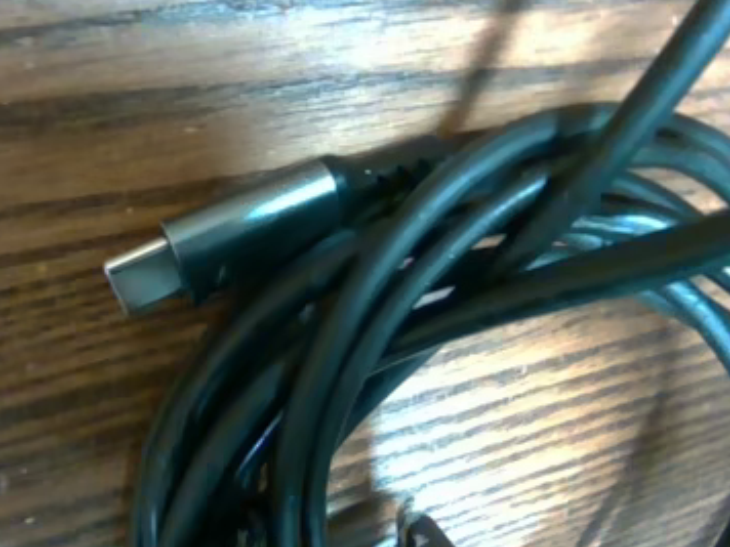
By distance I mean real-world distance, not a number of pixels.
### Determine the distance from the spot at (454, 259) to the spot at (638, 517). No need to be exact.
About 0.08 m

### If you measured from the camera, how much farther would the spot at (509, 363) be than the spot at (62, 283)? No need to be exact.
About 0.03 m

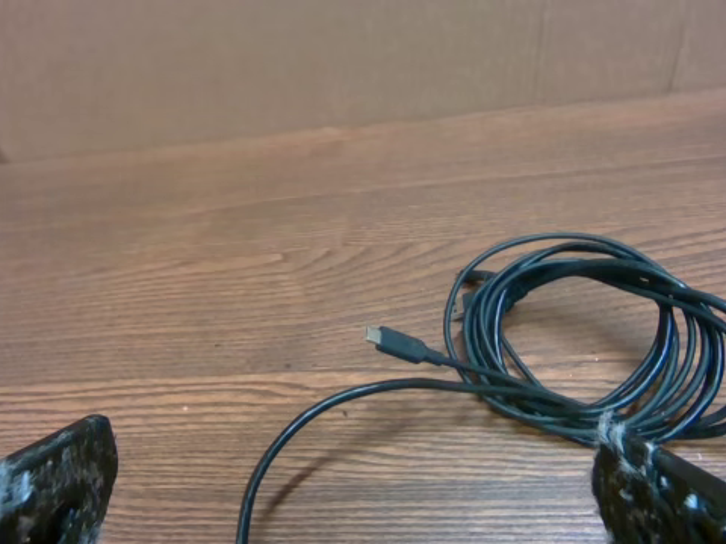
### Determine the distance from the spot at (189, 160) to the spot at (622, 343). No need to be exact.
About 0.48 m

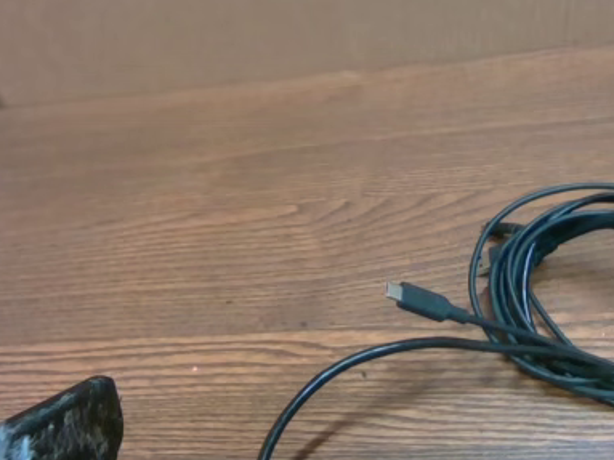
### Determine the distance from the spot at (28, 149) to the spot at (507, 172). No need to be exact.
About 0.48 m

